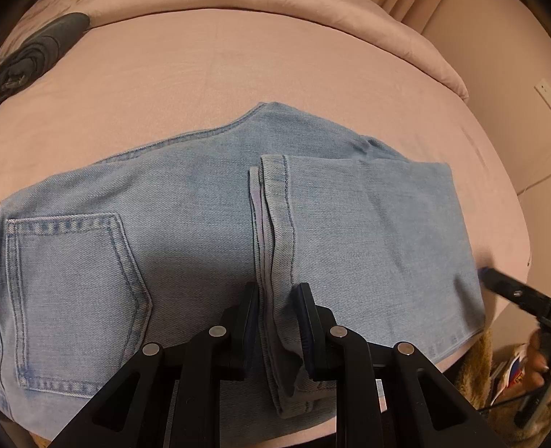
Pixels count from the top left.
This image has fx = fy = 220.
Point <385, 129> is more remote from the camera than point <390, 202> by 2.1 inches.
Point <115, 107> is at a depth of 5.2 inches.
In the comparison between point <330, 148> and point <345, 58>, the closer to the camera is point <330, 148>.
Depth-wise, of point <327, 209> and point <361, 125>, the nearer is point <327, 209>.
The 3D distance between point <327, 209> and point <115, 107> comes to 7.3 inches.
